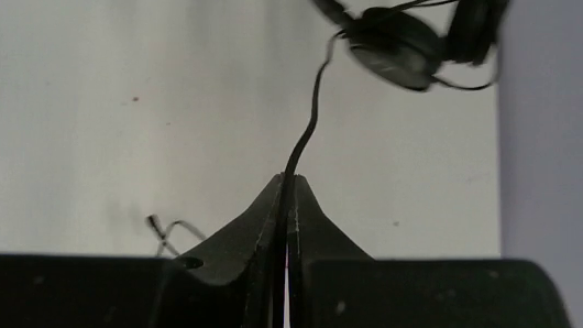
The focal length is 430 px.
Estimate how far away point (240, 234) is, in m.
0.091
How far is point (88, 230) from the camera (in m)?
0.393
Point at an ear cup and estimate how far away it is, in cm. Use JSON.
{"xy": [396, 46], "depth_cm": 29.2}
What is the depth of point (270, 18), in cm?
50.5
